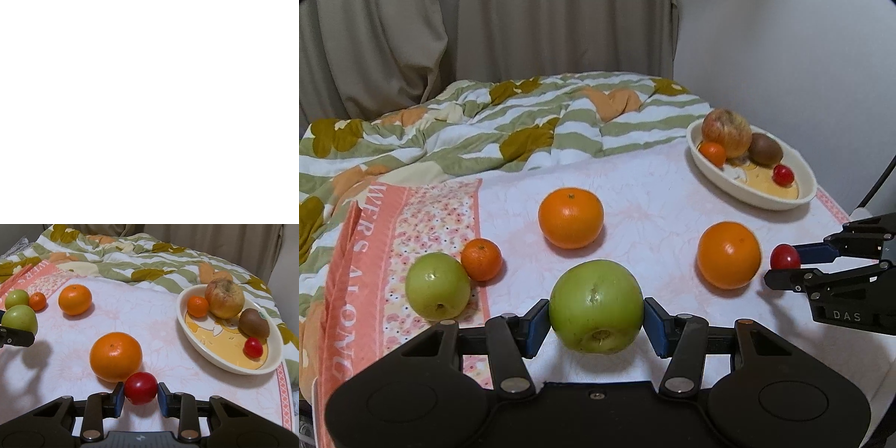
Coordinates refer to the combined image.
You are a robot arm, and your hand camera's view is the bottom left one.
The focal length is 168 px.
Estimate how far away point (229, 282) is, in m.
0.245
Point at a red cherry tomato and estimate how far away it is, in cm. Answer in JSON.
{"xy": [140, 388], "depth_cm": 13.3}
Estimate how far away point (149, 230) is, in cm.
114.5
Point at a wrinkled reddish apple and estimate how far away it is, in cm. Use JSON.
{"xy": [224, 298], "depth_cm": 23.4}
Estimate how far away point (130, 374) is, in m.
0.177
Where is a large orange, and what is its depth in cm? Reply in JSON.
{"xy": [115, 359], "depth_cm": 16.9}
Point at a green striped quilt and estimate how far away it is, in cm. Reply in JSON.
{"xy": [137, 260], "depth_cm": 85.1}
